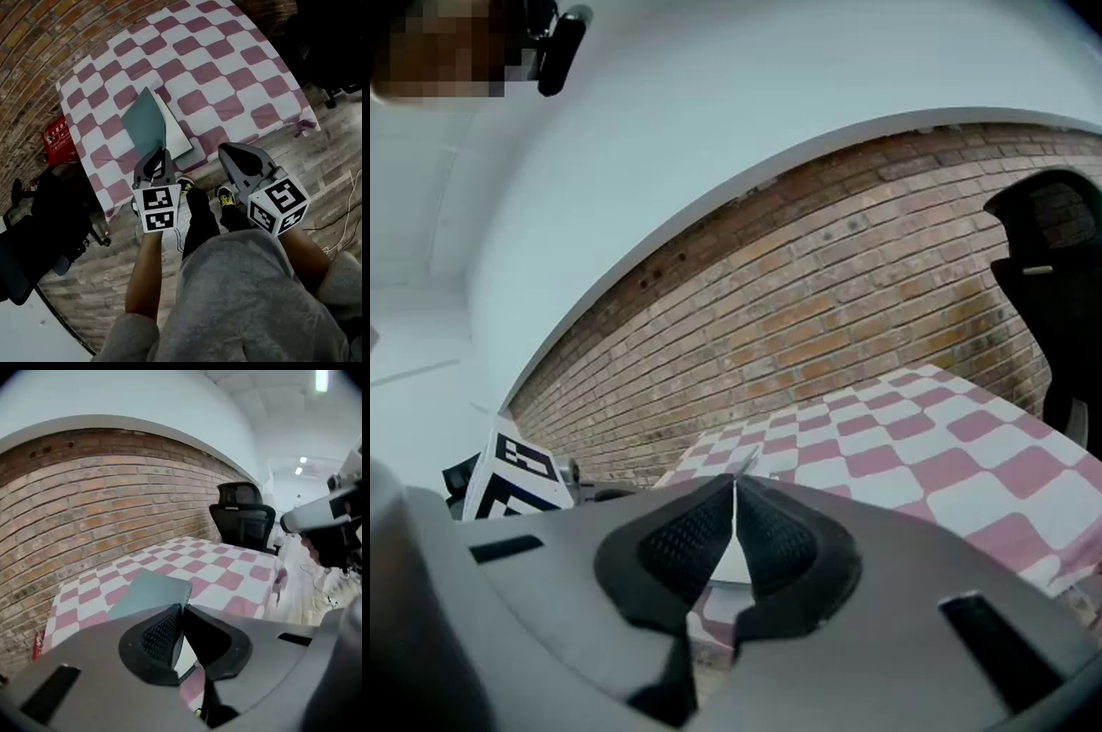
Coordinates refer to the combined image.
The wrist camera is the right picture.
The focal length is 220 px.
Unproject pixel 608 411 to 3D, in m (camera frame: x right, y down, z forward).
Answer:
(-0.647, 0.228, 0.988)

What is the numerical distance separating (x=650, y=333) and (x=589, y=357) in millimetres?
426

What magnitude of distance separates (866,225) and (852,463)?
24.73 inches

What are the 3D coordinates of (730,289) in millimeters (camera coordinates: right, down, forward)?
(-16, -247, 673)

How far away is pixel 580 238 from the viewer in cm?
66.3

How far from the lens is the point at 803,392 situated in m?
0.668

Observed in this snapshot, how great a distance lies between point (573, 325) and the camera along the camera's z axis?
949mm

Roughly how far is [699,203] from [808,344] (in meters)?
0.524

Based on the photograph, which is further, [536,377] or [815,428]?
[536,377]

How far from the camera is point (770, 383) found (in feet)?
2.288

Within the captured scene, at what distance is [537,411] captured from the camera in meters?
1.306

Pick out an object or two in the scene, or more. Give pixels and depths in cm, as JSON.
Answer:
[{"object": "brick wall", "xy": [846, 273], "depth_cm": 55.8}]

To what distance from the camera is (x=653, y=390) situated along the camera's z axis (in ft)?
2.811

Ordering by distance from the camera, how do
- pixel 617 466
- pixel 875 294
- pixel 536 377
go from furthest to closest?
pixel 536 377, pixel 617 466, pixel 875 294

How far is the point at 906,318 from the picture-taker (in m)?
0.528

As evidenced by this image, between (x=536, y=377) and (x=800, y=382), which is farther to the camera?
(x=536, y=377)

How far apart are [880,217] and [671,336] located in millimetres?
792

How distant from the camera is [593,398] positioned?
1007 mm
